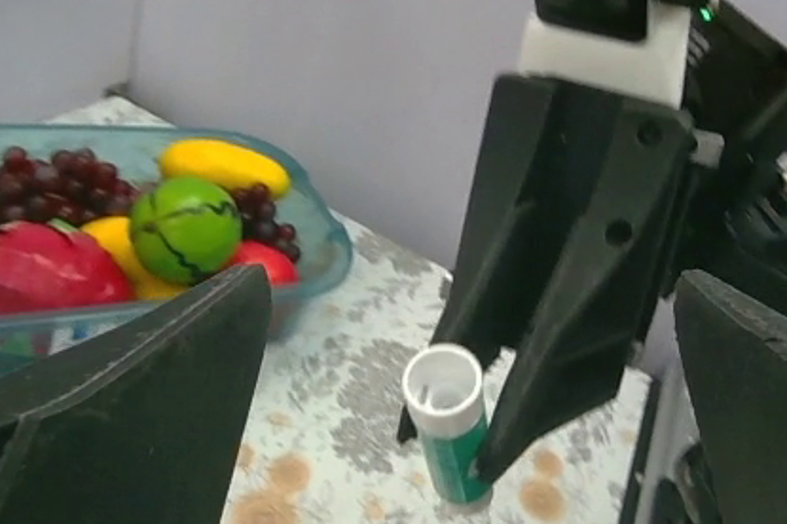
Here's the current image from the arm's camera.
What's the z-distance of the glue stick at (442, 376) from the camera?
=> about 18.7cm
width of the glue stick at (442, 376)?
=> about 1.8cm
